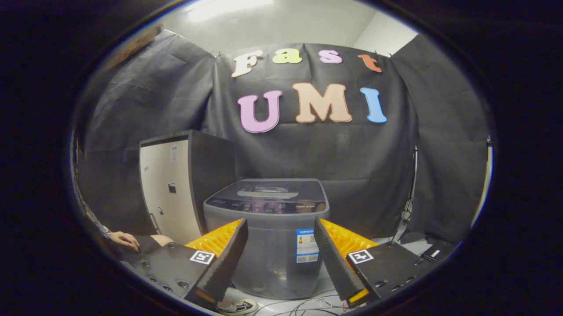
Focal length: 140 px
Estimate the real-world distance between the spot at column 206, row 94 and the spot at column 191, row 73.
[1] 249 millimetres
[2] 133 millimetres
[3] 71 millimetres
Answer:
1
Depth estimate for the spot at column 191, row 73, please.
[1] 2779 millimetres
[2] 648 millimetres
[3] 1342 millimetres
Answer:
2
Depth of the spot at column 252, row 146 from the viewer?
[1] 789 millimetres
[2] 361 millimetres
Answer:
1
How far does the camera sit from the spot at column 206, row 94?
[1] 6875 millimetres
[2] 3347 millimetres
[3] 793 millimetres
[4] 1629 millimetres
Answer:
3
